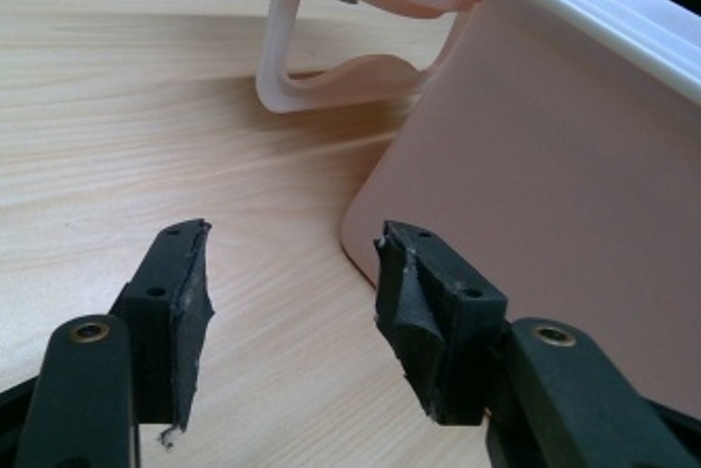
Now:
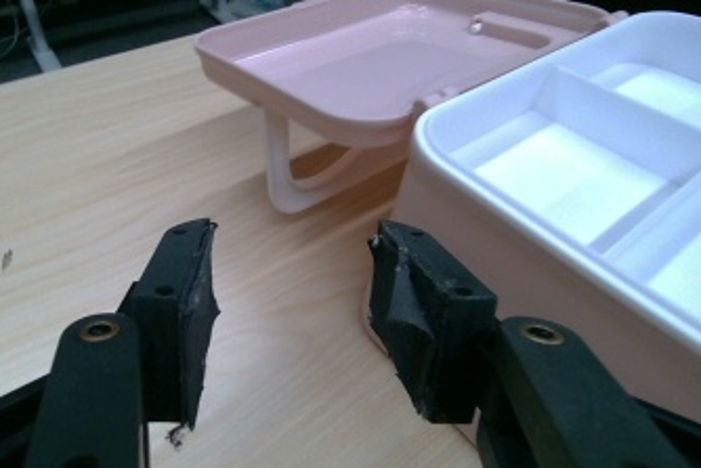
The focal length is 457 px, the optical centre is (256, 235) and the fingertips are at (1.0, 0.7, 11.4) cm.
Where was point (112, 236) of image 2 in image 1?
[44, 87]
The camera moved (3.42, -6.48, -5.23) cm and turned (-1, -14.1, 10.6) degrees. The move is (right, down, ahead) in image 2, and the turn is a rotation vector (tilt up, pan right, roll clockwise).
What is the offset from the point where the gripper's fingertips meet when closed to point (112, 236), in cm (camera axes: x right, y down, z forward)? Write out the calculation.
Match in image 1: (44, 87)
Lens distortion: small
With the camera's turn undone = (44, 87) rotated by (1, 14.1, -10.6) degrees = (146, 119)
Shift in y = 119 − 236 = -117 px
Pixels from centre = 119 − 235 = -116 px
Depth = (focal length × move down − pixels from centre × move ahead) / shift = (457 × (-6.48) − (-116) × (-5.23)) / (-117) = (-2961.36 − 606.68) / (-117) = -3568.04 / (-117) = 30.5 cm
Right of the camera = (x − centre x) × depth / focal length = (112 − 256) × 30.5 / 457 = -9.6 cm
Down from the camera = (y − centre y) × depth / focal length = (236 − 235) × 30.5 / 457 = 0.1 cm
From the fingertips = (right, down, depth) − fingertips = (-9.6, 0.1, 30.5) − (1.0, 0.7, 11.4) = (-10.6, -0.6, 19.1) cm
Between the fingers? no
